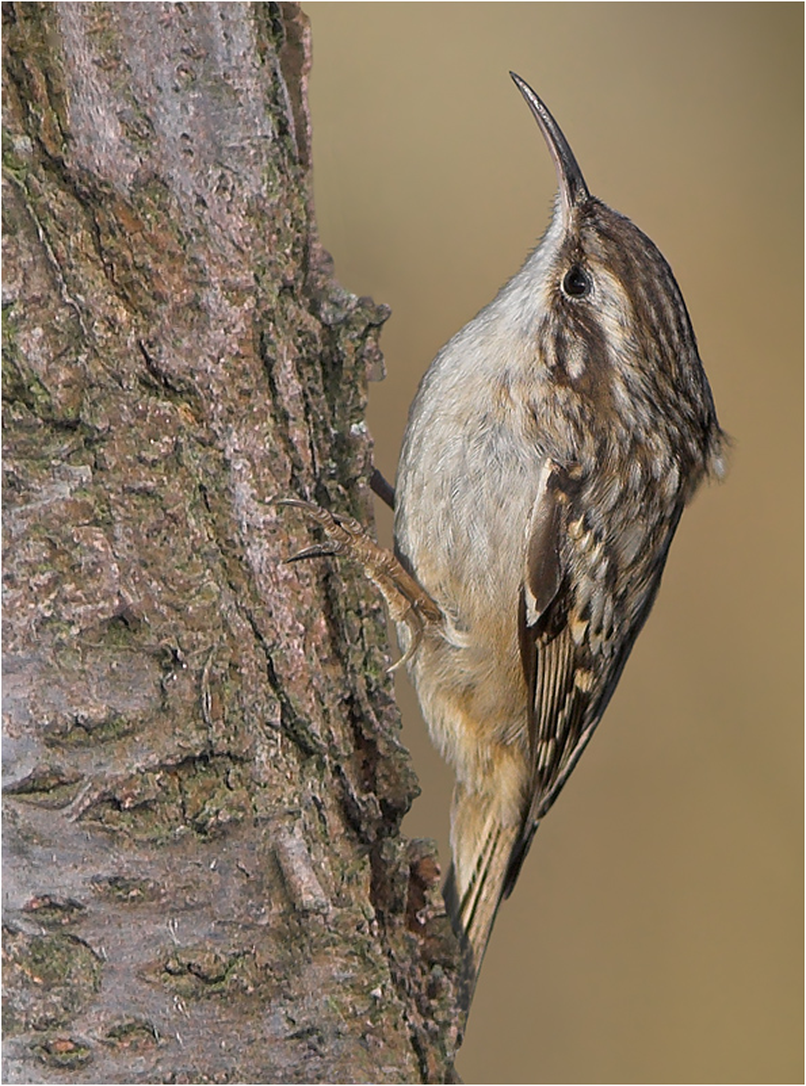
<question>Does the bird fit in 10 cm of space side to side? Reply YES or NO.</question>
<answer>YES</answer>
<question>The length of the bird is what?</question>
<answer>11.8 cm</answer>
<question>Need depth of the bird from the camera.</question>
<answer>20.4 cm</answer>
